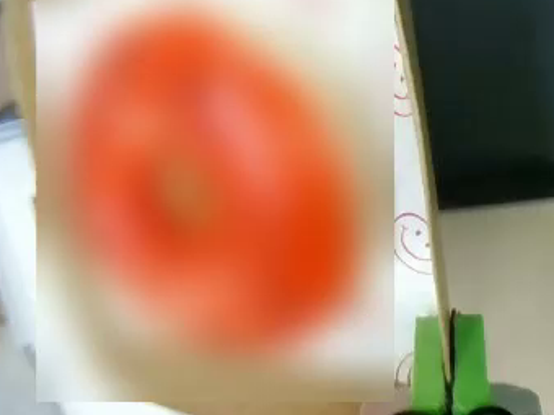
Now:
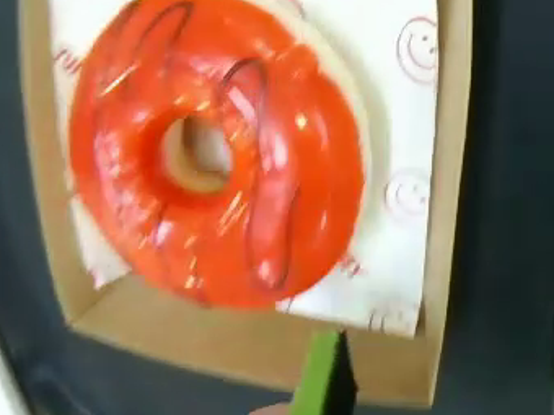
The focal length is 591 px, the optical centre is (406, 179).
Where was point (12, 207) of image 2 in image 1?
out of view
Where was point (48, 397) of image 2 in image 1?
hidden
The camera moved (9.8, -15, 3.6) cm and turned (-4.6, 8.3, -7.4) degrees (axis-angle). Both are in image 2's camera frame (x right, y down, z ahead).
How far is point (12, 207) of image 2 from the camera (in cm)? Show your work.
Match in image 1: out of view, so can't triangulate
Depth ≈ 21.7 cm
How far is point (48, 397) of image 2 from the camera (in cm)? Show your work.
Match in image 1: hidden, so can't triangulate
Depth ≈ 24.4 cm
